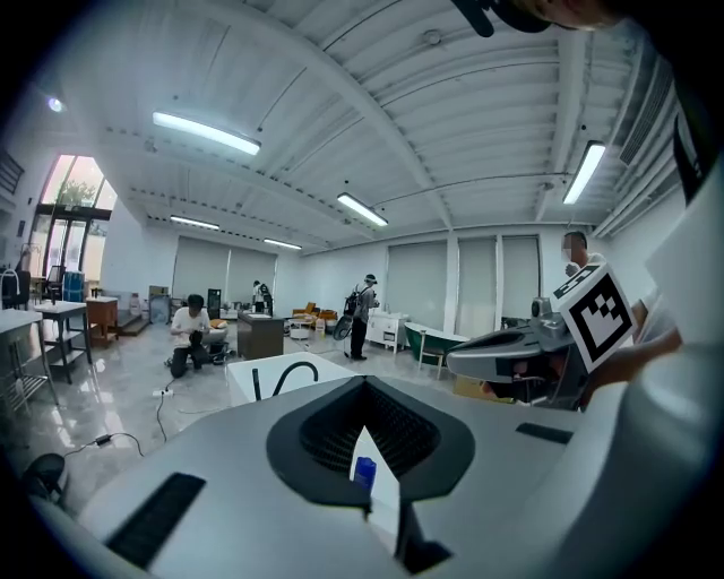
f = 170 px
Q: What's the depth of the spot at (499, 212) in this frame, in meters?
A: About 2.516 m.
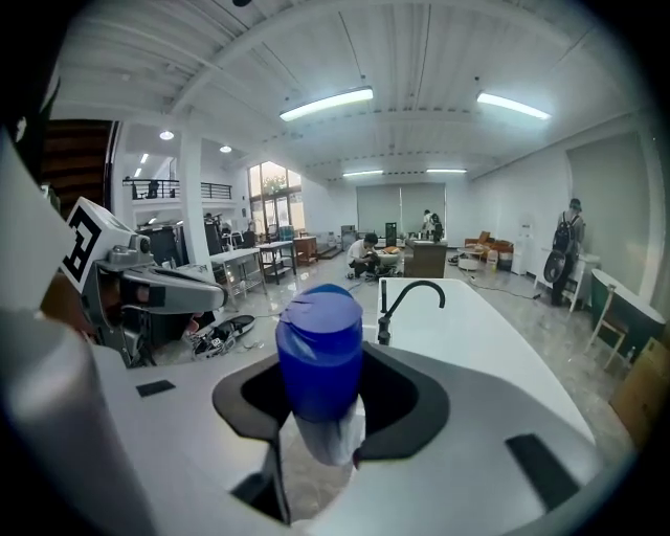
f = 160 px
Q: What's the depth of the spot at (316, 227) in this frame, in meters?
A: About 5.229 m.
